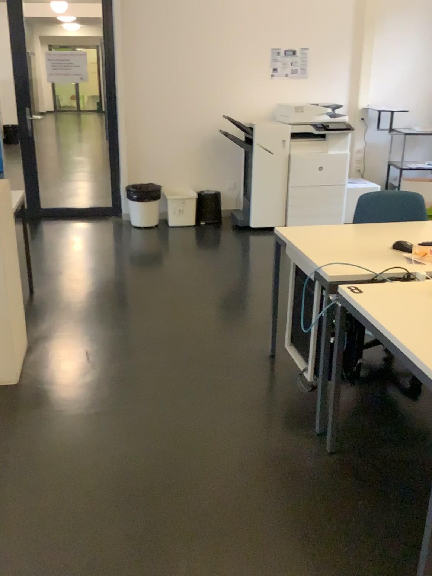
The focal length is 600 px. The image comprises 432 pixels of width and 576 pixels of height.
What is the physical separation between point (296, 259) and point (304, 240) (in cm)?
21

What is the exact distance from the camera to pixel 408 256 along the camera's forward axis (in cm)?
260

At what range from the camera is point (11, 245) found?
9.14ft

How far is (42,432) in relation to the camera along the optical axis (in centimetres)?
258

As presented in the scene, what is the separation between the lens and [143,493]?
222 cm

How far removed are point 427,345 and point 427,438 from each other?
3.16 feet

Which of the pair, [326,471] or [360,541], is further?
[326,471]

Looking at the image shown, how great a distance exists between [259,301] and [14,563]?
2.59 m

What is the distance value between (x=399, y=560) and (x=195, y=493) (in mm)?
730

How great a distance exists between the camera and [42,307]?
391cm

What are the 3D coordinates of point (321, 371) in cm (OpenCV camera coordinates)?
(44, 34, 249)

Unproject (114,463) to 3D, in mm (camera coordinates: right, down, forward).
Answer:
(-405, 703, 2385)

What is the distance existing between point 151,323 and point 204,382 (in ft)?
2.65

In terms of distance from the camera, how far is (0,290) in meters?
2.81

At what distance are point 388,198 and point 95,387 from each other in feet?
6.07

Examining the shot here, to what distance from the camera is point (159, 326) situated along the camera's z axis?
145 inches

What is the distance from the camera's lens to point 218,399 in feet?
9.44

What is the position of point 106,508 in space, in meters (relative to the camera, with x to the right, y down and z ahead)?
(-0.39, 0.79, 2.14)

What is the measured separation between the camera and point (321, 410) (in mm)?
2487
